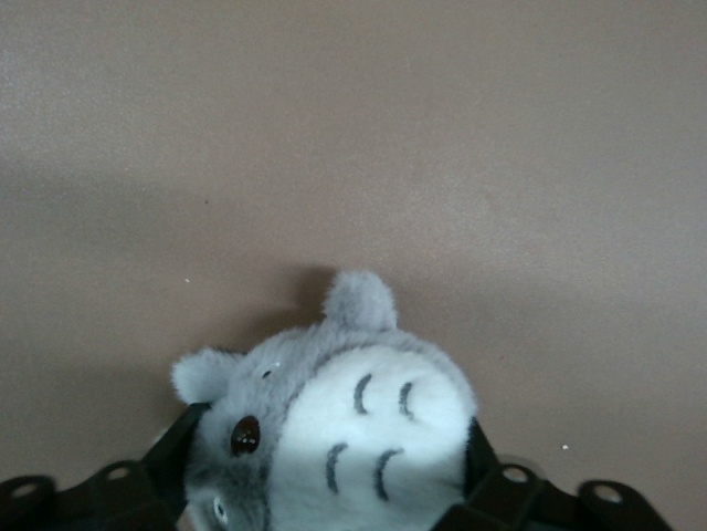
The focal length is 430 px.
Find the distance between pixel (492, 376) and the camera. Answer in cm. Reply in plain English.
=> Its depth is about 18.1 centimeters.
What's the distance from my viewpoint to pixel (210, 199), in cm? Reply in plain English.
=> I'd estimate 14.8 centimeters.
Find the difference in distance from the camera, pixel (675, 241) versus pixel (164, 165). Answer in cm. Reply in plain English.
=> My estimate is 4.9 centimeters.
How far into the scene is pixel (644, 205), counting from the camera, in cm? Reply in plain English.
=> I'd say 18.7 centimeters.
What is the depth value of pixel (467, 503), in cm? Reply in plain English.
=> I'd say 9.3 centimeters.
